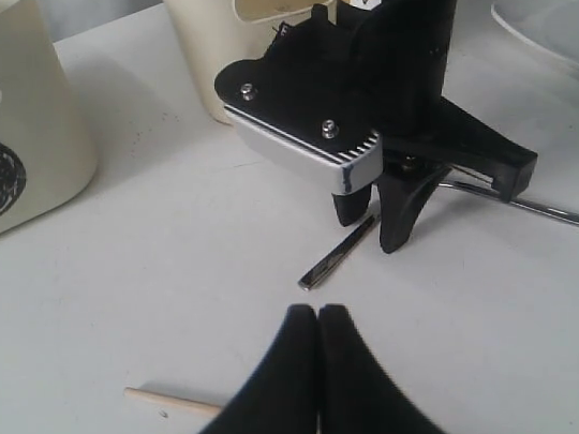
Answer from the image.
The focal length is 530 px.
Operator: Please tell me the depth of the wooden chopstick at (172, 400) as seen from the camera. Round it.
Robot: 11 inches
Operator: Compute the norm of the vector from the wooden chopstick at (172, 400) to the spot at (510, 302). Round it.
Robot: 7 inches
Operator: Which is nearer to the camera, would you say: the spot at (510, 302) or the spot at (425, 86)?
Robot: the spot at (425, 86)
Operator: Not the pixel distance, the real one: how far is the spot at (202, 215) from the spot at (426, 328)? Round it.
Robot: 7 inches
